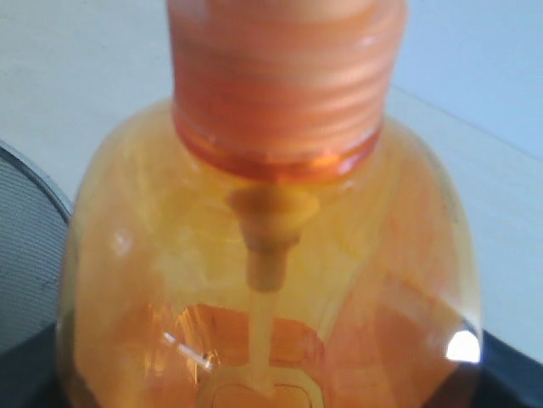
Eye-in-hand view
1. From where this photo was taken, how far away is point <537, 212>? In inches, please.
19.3 inches.
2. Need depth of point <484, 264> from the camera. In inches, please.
16.0 inches.
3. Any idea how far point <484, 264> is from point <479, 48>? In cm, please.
23.0 centimetres.
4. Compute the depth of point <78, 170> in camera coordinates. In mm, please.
301 millimetres.
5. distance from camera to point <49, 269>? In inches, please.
7.7 inches.
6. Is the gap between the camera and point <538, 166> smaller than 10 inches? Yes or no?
No.
